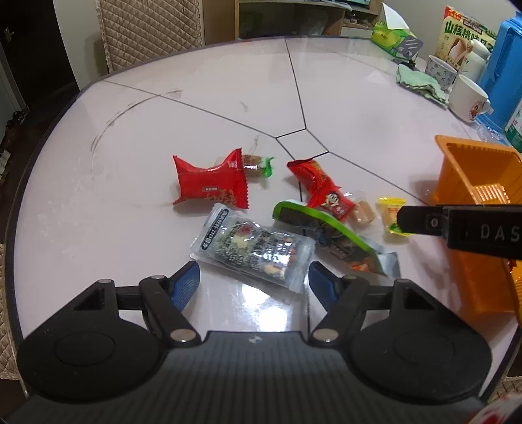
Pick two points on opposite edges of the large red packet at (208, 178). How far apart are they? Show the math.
Physical size: about 5.7 cm
Edges: (178, 179), (246, 178)
Apparent size = sqrt((246 - 178)^2 + (179 - 178)^2) = 68 px
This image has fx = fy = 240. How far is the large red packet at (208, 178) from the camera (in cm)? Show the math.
Distance from the camera = focal length * physical size / apparent size = 240 * 5.7 / 68 = 20.1 cm
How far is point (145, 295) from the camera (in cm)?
8.2
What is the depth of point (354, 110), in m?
0.319
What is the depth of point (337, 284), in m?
0.104
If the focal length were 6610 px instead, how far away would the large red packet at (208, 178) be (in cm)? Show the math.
Distance from the camera = focal length * physical size / apparent size = 6610 * 5.7 / 68 = 554.1 cm
